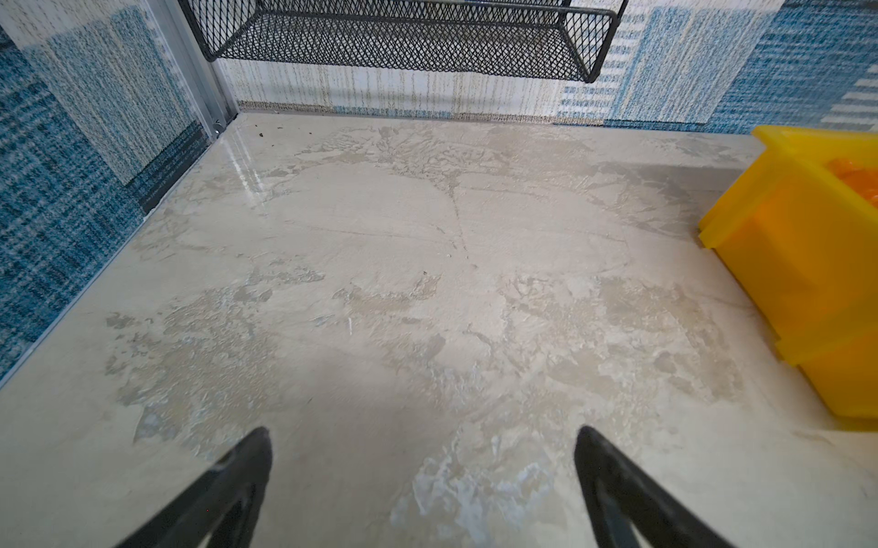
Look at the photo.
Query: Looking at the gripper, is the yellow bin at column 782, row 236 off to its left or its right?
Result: right
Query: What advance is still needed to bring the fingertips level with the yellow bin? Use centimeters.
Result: 11.7
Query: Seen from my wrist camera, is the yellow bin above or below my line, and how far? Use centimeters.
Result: up by 1.5
